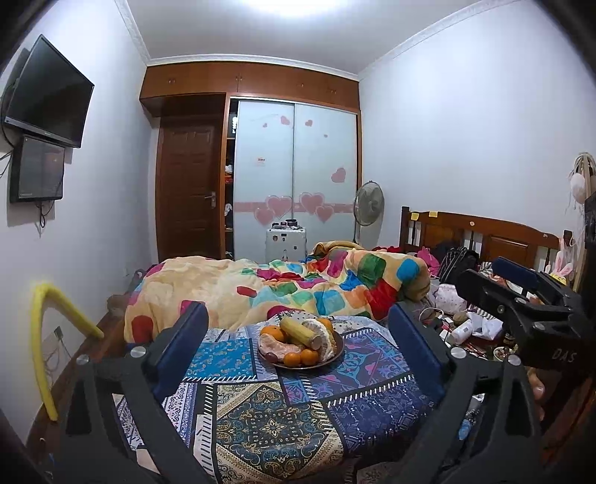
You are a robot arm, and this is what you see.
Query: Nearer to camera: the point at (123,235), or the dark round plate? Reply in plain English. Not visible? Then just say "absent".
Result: The dark round plate, it seems.
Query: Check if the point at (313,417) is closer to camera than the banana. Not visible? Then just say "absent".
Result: Yes
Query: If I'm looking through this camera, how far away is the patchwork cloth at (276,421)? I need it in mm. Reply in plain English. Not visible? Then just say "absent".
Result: Maybe 272 mm.
